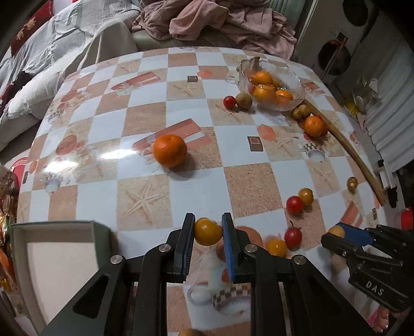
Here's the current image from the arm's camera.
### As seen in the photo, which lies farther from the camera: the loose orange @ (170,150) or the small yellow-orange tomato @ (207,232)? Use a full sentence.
Between the small yellow-orange tomato @ (207,232) and the loose orange @ (170,150), the one that lies farther from the camera is the loose orange.

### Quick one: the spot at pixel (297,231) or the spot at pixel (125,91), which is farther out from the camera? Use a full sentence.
Between the spot at pixel (125,91) and the spot at pixel (297,231), the one lying at greater depth is the spot at pixel (125,91).

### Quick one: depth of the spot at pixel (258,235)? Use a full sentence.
Measured from the camera, the spot at pixel (258,235) is 16 cm away.

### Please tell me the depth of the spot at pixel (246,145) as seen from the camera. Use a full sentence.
From where the picture was taken, the spot at pixel (246,145) is about 21 cm away.

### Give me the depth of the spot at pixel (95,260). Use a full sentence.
From the lens, the spot at pixel (95,260) is about 13 cm away.

